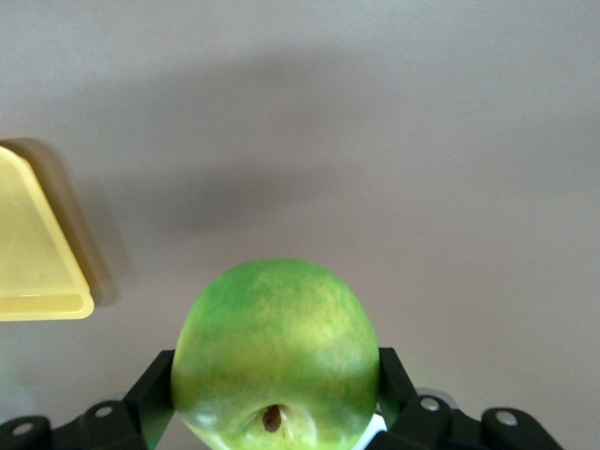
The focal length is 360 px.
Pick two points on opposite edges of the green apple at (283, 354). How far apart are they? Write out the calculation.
Real span ≈ 7.3 cm
Endpoints: (174, 354), (378, 354)
Span in the image = 378 − 174 = 204 px
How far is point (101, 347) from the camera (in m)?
0.61
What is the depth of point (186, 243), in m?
0.49
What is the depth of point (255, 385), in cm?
11.2
